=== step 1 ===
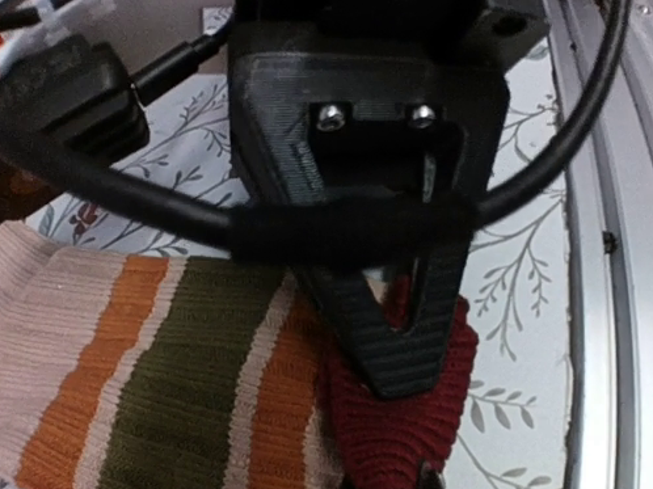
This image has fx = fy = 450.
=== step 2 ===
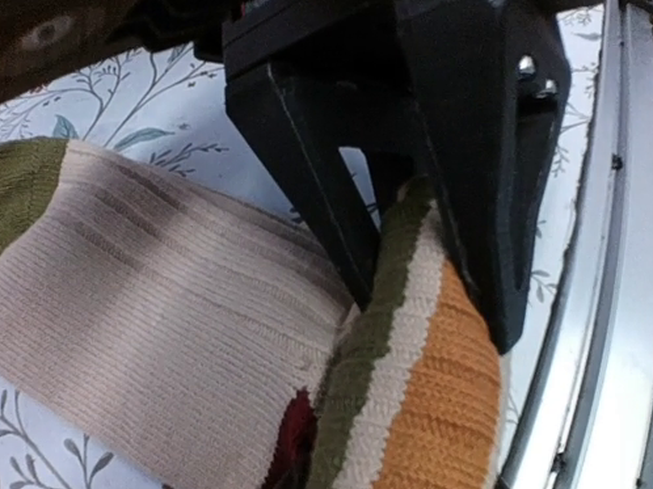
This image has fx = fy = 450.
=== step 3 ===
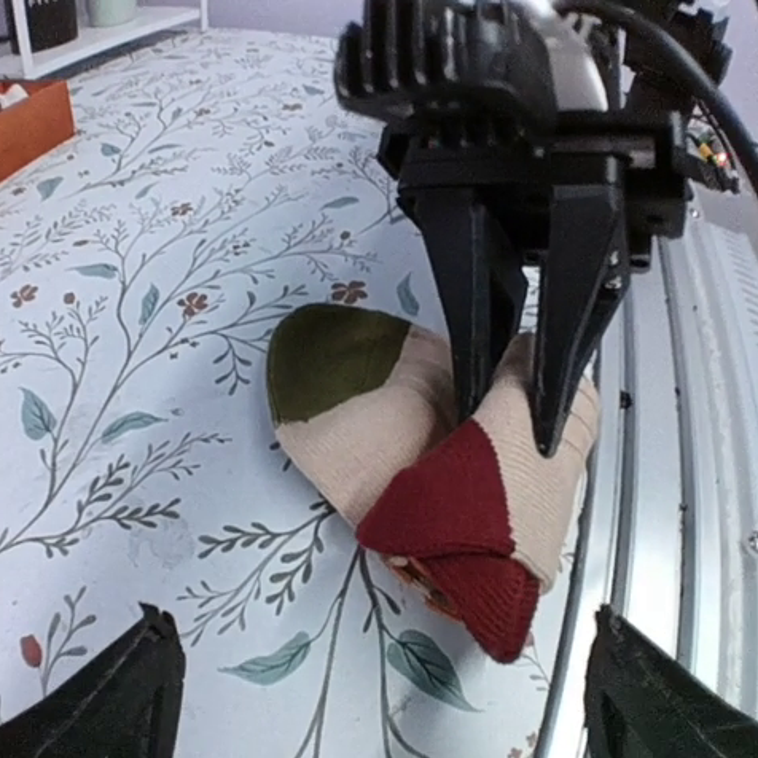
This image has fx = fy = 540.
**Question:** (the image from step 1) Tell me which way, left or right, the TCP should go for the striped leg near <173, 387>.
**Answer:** left

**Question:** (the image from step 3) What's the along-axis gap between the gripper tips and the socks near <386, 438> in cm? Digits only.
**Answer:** 8.7

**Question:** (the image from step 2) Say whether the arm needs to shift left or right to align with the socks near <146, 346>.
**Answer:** left

